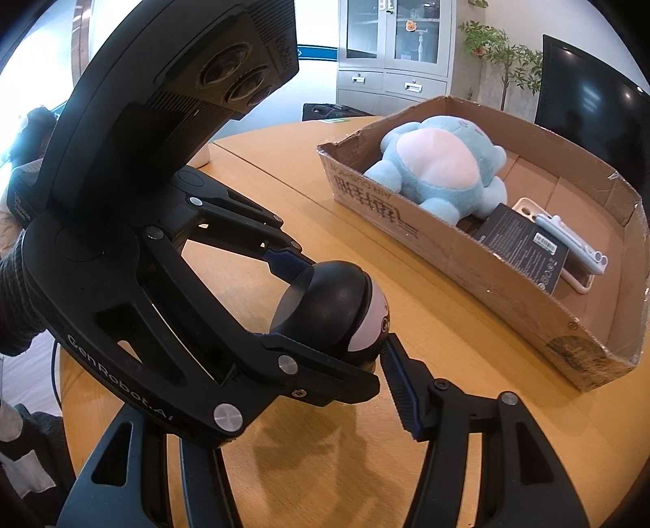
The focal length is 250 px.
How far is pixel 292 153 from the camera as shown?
52.2 cm

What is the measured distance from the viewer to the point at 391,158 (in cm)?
25.4

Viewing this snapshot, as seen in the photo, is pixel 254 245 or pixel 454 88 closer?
pixel 254 245

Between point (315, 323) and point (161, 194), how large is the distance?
0.087 meters

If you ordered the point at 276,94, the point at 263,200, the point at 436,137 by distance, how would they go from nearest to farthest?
the point at 436,137, the point at 263,200, the point at 276,94

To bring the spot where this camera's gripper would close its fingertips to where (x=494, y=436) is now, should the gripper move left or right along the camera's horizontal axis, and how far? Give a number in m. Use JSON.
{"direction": "right", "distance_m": 0.054}

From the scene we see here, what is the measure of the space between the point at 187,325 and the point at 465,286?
0.238m

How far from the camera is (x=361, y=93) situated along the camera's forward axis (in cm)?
124.6

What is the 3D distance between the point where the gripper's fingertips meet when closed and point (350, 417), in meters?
0.069

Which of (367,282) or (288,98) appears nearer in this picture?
(367,282)

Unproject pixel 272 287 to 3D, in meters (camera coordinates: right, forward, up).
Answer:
(-0.047, 0.233, -0.019)

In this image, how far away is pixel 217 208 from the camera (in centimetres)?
12.0

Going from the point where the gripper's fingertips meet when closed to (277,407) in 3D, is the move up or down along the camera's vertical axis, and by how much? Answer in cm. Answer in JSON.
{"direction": "down", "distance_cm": 6.0}

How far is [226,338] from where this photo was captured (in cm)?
6.6

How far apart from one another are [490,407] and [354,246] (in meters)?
0.228

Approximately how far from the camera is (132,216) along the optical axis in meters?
0.070

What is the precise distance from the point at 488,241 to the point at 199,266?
0.301m

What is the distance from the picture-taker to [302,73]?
1238mm

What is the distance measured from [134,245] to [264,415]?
139 millimetres

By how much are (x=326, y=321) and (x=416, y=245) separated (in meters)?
0.192

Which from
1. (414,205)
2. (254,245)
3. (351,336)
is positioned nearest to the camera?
(351,336)

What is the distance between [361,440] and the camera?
0.134 metres

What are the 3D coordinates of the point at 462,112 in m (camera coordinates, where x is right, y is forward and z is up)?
(0.281, 0.368, 0.310)

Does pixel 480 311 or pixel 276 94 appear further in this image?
pixel 276 94

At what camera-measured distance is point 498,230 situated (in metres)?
0.203

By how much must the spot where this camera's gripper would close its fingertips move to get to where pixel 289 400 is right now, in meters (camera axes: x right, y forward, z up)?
(-0.023, 0.026, -0.056)

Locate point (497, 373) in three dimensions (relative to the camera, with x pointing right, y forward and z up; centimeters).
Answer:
(14.9, 15.9, -8.9)
